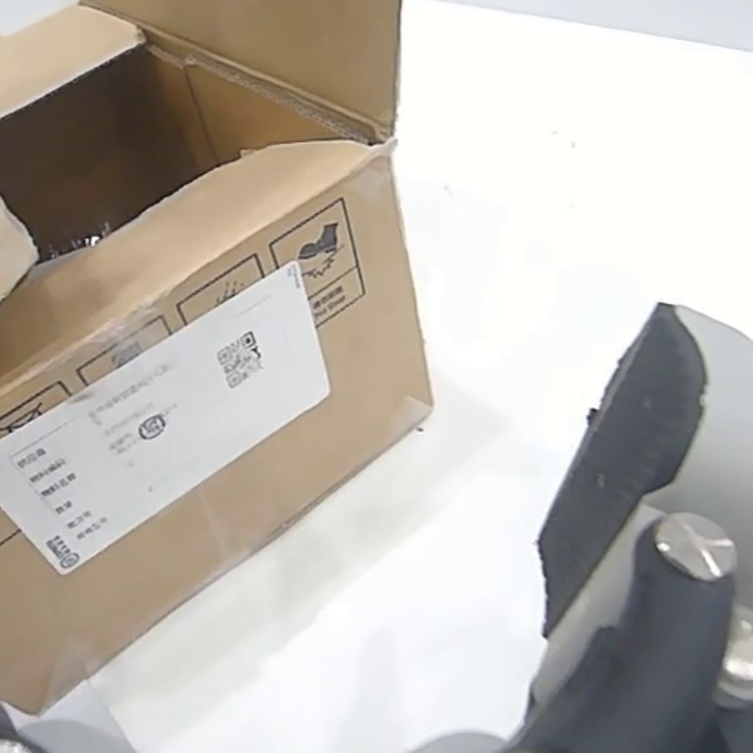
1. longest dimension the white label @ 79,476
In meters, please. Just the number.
0.129
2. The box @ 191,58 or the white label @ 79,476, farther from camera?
box
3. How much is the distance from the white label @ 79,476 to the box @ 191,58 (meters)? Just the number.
0.210
